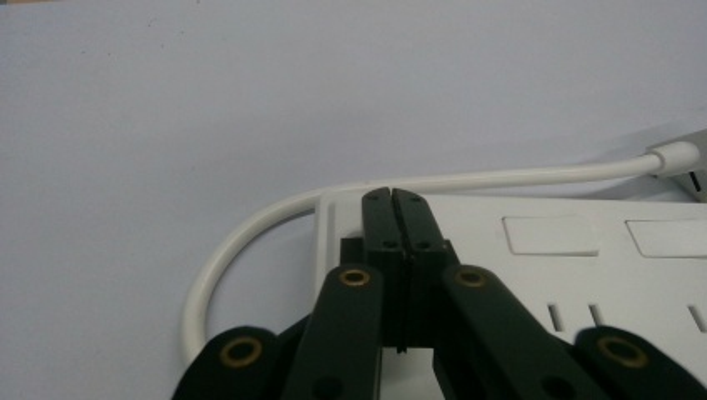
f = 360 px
The surface at (411, 97) is at a depth of 19.0 cm.
The range from the camera to the surface at (434, 39) is 22.0 cm.
The surface at (169, 335) lies at roughly 11.8 cm from the camera.
Of the surface at (477, 284) and the surface at (332, 249), the lower depth value goes to the surface at (477, 284).
The surface at (267, 150) appears at a camera distance of 16.4 cm.
The surface at (411, 210) sits 9.3 cm from the camera.
